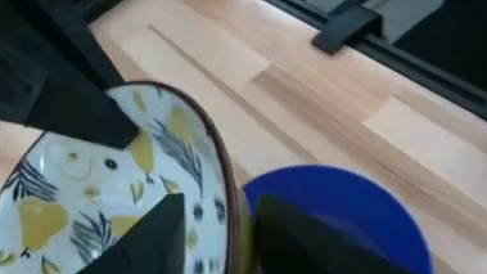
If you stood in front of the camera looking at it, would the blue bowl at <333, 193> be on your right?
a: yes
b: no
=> b: no
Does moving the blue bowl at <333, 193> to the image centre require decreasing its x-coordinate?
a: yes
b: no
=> a: yes
